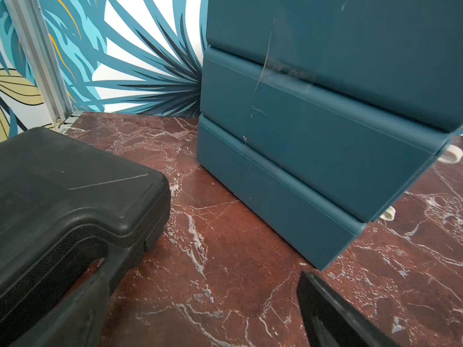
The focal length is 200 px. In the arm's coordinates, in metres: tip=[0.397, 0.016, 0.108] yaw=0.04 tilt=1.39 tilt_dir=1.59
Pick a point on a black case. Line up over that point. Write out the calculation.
Black case: pixel (45, 204)
Where the gripper would land: (188, 344)
Gap right in the picture ~ -0.121 m
Gap up in the picture ~ 0.063 m
Picture right, in the arm's axes = (cos(yaw), sin(yaw)) = (cos(0.04), sin(0.04)) = (0.999, 0.040)
Picture up, in the arm's axes = (-sin(yaw), cos(yaw)) = (-0.040, 0.999)
Move = gap right * picture right + gap up * picture up = -0.121 * (0.999, 0.040) + 0.063 * (-0.040, 0.999) = (-0.123, 0.058) m
Goal = tip + move = (0.397, 0.016) + (-0.123, 0.058) = (0.274, 0.074) m
Distance to move = sqrt((-0.123)**2 + 0.058**2) = 0.136 m
Lined up to begin with (within 0.02 m)? 0.136 >= 0.02, so no
